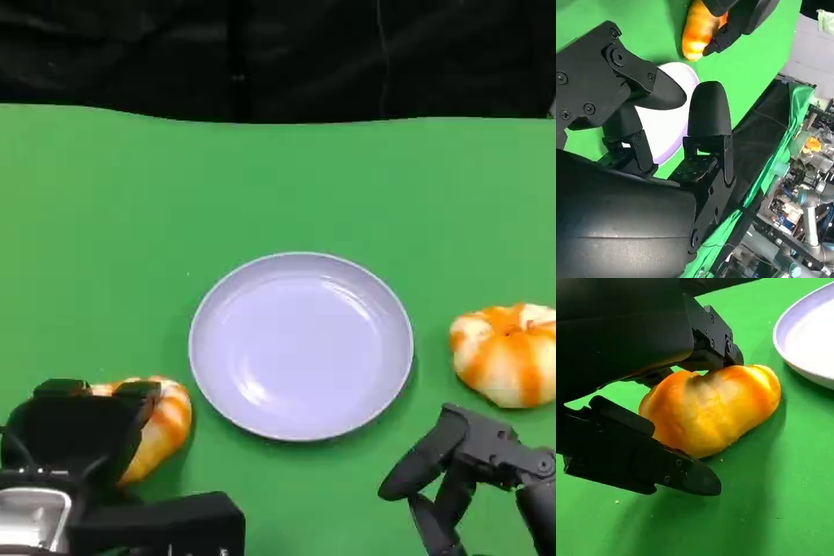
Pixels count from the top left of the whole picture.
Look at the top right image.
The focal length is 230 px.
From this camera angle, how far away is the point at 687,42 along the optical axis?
31.7 centimetres

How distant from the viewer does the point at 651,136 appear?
1.213 feet

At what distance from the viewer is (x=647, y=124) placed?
350mm

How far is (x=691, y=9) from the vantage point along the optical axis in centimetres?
30.0

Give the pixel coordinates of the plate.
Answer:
(667, 128)

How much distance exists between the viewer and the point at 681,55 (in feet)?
1.129
